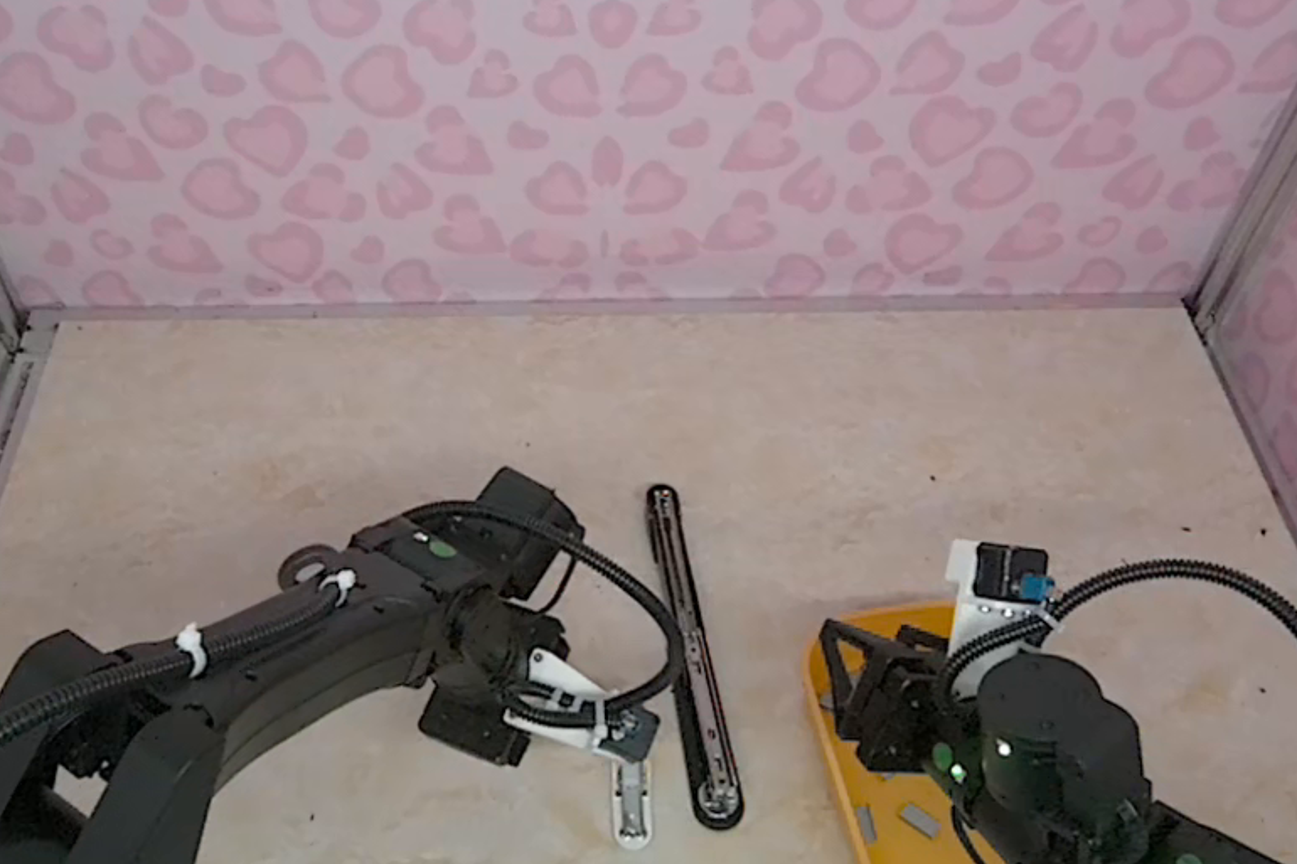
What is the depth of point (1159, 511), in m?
1.09
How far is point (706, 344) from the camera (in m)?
1.21
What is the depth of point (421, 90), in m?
1.09
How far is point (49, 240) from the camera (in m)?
1.20
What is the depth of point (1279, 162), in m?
1.12
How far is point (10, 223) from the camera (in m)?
1.19
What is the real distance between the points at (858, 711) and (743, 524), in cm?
35.3
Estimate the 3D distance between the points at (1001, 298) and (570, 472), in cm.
49.4
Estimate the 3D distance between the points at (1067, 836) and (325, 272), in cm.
86.3
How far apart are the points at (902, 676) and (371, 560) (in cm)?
30.1
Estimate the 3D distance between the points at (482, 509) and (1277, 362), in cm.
85.0
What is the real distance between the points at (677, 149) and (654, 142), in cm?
2.2
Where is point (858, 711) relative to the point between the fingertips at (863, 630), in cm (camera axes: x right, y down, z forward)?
-2.4, 3.3, -8.2
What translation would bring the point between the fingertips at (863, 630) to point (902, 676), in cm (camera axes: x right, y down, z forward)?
-0.6, 0.7, -10.9
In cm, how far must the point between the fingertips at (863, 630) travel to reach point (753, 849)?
20.1
